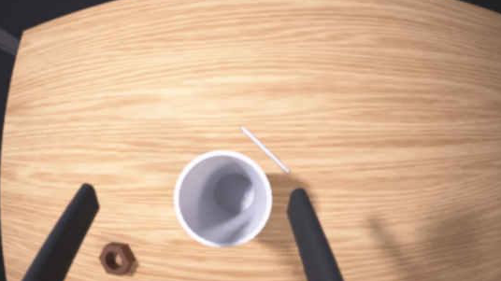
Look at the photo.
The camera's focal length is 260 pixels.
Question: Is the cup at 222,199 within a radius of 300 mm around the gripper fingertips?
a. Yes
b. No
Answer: a

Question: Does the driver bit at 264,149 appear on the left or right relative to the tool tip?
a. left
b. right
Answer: b

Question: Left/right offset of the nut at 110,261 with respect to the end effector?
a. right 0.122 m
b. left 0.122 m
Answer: b

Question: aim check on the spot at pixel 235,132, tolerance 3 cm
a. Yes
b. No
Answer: b

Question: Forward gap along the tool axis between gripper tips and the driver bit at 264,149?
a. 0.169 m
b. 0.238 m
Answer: a

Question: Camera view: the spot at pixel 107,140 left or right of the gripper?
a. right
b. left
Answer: b

